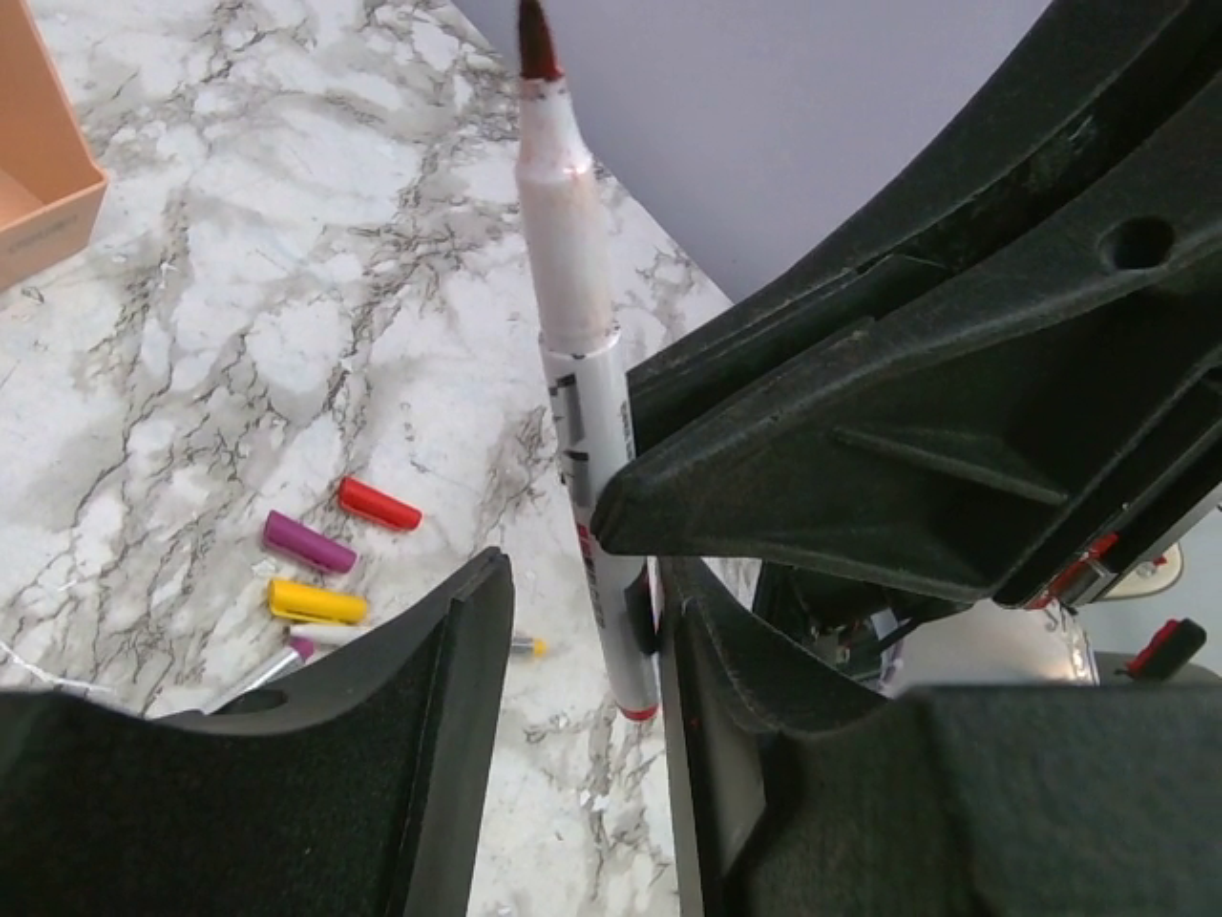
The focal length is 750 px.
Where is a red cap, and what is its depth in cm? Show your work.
Position in the image: (358, 497)
Edges: (339, 489), (416, 526)
Apparent size = sqrt((416 - 339)**2 + (526 - 489)**2) = 85 px
Physical size ~ 4.1 cm
Depth = focal length * physical size / apparent size = 750 * 4.1 / 85 = 36.2 cm
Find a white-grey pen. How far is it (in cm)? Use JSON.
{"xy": [562, 209], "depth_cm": 7.3}
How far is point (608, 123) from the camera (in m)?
0.682
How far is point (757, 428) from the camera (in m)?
0.101
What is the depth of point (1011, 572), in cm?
13.0
